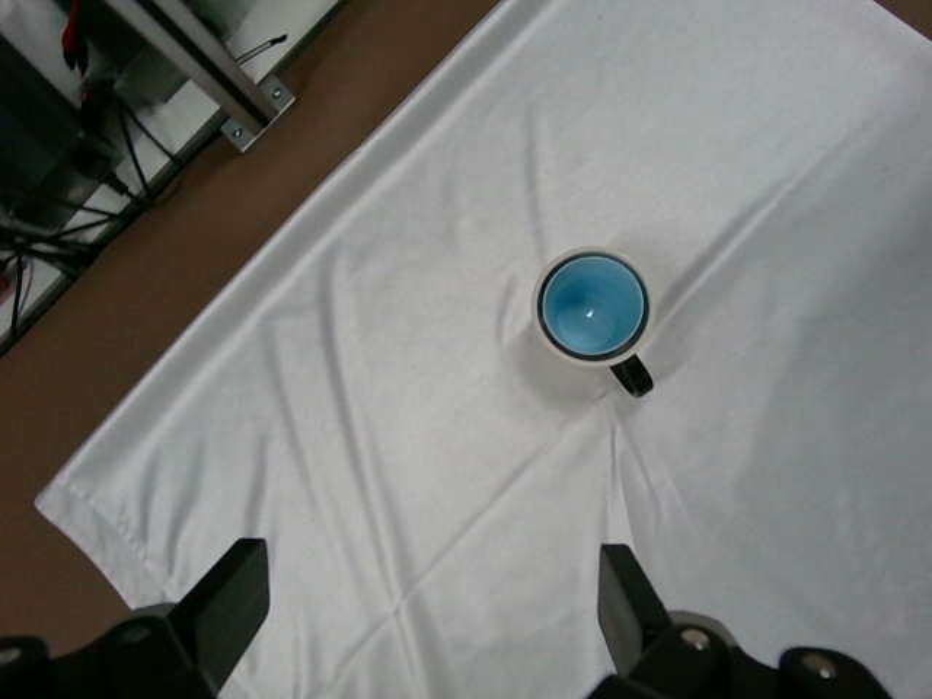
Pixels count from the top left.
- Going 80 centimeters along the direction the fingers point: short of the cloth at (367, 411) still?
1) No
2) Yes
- 1
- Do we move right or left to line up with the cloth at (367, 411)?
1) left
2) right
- 1
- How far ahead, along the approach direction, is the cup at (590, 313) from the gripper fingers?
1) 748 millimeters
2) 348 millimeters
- 2
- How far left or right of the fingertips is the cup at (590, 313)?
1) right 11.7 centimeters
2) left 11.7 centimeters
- 1
